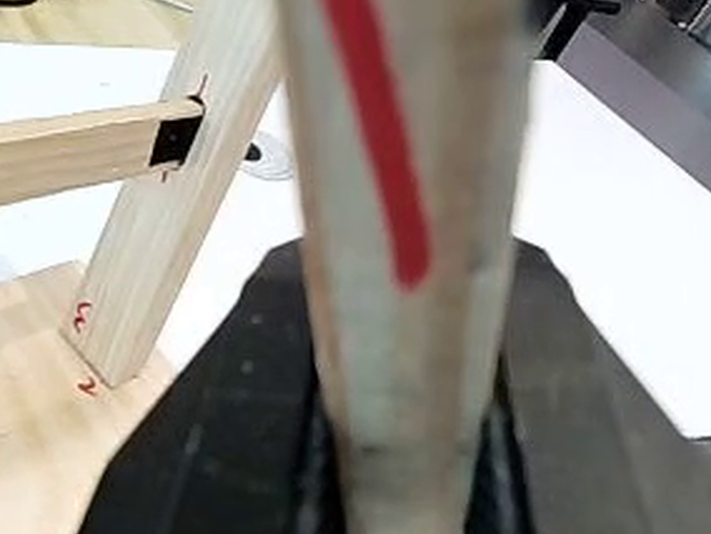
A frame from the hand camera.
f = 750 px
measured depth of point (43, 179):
23.8 centimetres
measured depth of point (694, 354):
61.6 centimetres
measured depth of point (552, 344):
6.8 centimetres
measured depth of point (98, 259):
30.7 centimetres
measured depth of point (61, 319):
32.8 centimetres
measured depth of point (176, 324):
38.7 centimetres
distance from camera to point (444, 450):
6.4 centimetres
